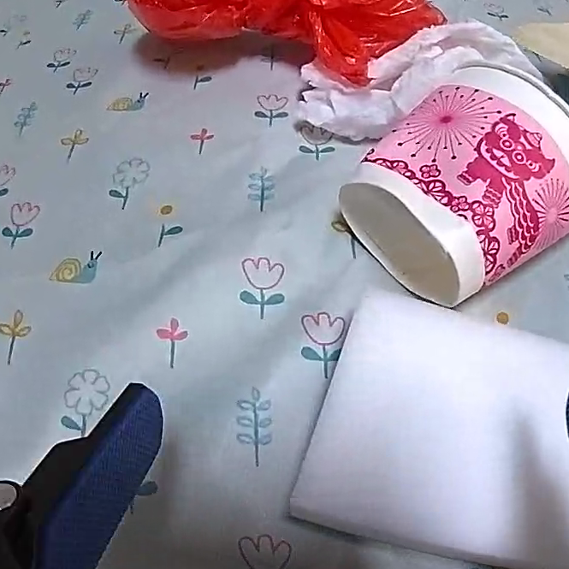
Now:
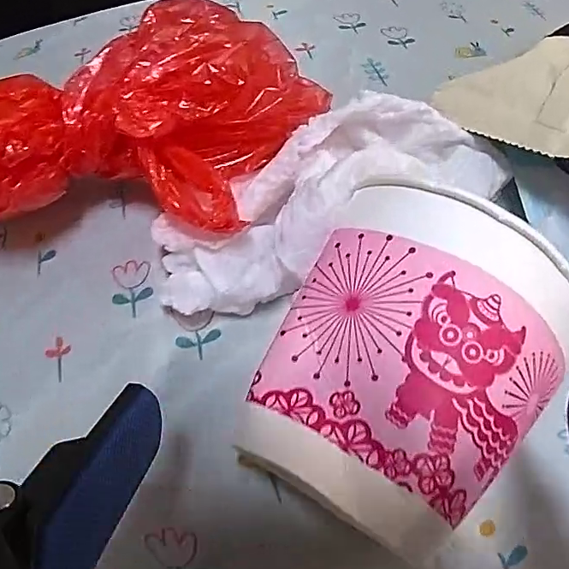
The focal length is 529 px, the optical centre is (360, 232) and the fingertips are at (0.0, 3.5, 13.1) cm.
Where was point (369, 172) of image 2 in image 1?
[468, 59]
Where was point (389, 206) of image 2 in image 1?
[479, 76]
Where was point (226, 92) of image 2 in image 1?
out of view
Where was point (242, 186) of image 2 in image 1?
[373, 60]
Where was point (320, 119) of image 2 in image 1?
[438, 28]
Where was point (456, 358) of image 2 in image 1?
[508, 156]
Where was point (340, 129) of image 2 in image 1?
[451, 39]
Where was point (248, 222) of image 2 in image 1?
[374, 80]
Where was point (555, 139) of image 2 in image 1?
out of view
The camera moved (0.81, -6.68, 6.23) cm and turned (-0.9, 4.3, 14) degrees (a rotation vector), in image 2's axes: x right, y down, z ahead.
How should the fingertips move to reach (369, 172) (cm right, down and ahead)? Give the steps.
In image 1: (468, 59)
Lens distortion: too large to triangulate
Depth ≈ 16.2 cm
Right of the camera = (x - centre x) × depth / focal length = (369 - 360) × 16.2 / 529 = 0.3 cm
Down from the camera = (y - centre y) × depth / focal length = (172 - 232) × 16.2 / 529 = -1.8 cm
From the fingertips = (right, down, depth) - fingertips = (0.3, -1.8, 16.2) - (0.0, 3.5, 13.1) = (0.3, -5.3, 3.1) cm
Would closing now pinch that exact spot? no
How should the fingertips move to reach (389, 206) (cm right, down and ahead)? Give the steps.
In image 1: (479, 76)
Lens distortion: too large to triangulate
Depth ≈ 14.1 cm
Right of the camera = (x - centre x) × depth / focal length = (389 - 360) × 14.1 / 529 = 0.8 cm
Down from the camera = (y - centre y) × depth / focal length = (206 - 232) × 14.1 / 529 = -0.7 cm
From the fingertips = (right, down, depth) - fingertips = (0.8, -0.7, 14.1) - (0.0, 3.5, 13.1) = (0.8, -4.2, 1.0) cm
Would closing now pinch that exact spot? no
